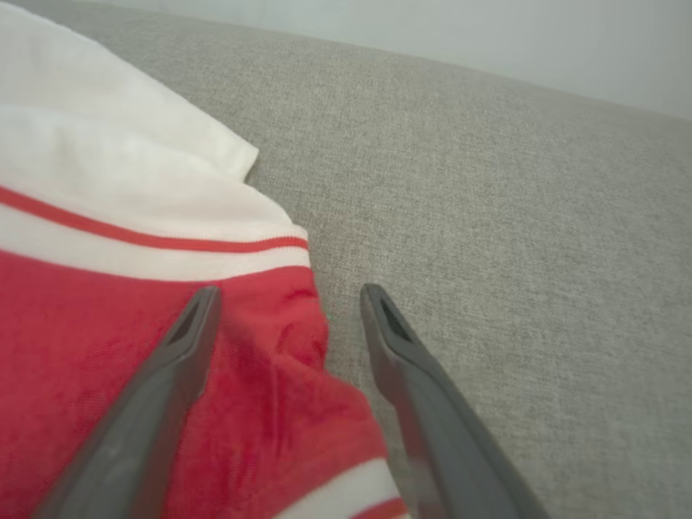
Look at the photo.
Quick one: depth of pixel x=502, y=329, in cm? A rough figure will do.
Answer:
That's 12 cm.
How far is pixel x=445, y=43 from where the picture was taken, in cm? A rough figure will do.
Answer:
Maybe 37 cm.
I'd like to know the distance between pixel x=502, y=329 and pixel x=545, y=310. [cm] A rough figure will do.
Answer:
Roughly 2 cm in a straight line.
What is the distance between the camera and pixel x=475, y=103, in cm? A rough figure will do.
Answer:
Roughly 20 cm from the viewpoint.
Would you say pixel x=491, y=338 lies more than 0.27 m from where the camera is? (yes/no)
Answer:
no
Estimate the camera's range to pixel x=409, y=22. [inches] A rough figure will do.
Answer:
Around 14 in.
